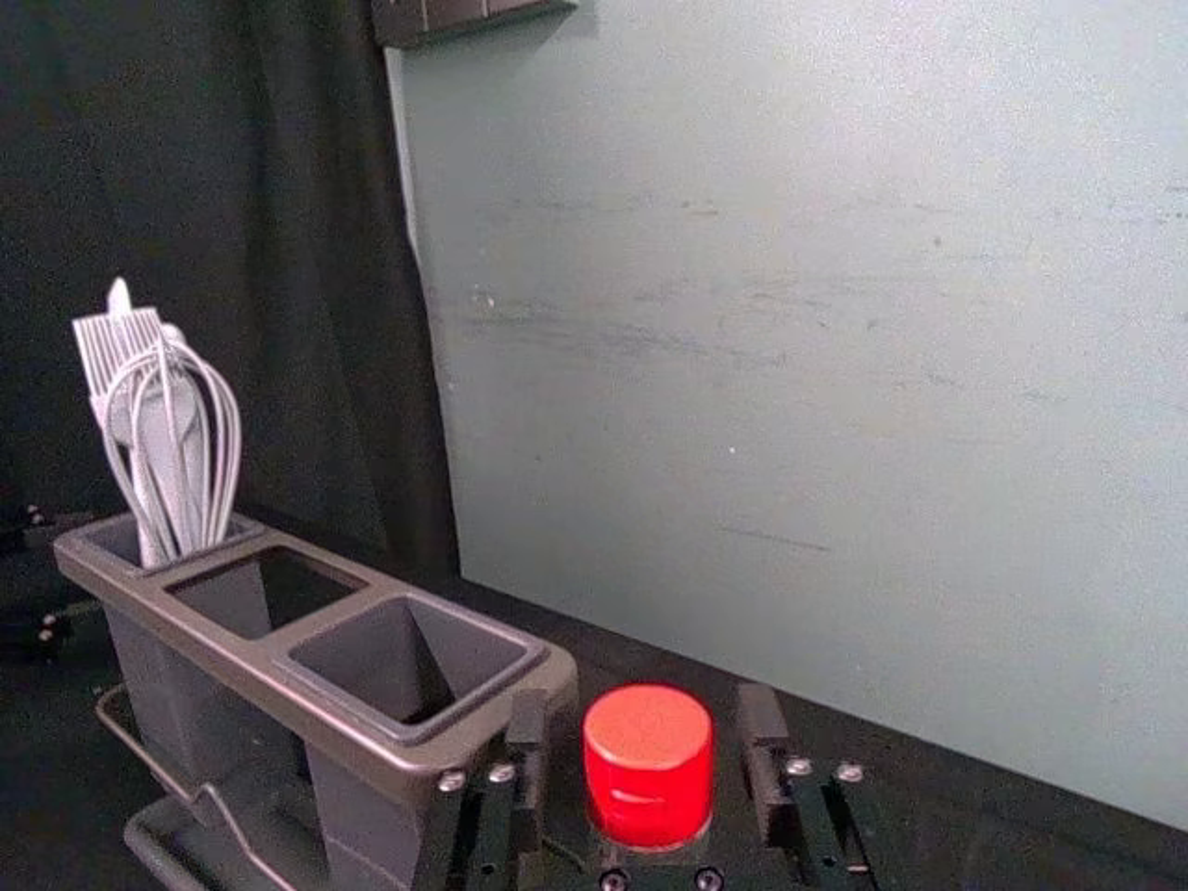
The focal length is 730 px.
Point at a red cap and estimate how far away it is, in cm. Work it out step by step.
Location: (646, 761)
Opposite edges: (583, 768), (713, 768)
Apparent size = 713 − 583 = 130 px
Real size ≈ 2.9 cm
Depth = focal length × real size / apparent size = 730 × 2.9 / 130 = 16.3 cm
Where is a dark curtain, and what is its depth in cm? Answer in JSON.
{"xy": [203, 203], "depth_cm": 79.6}
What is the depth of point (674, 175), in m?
0.704
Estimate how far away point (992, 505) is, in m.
0.623
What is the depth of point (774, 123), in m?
0.636
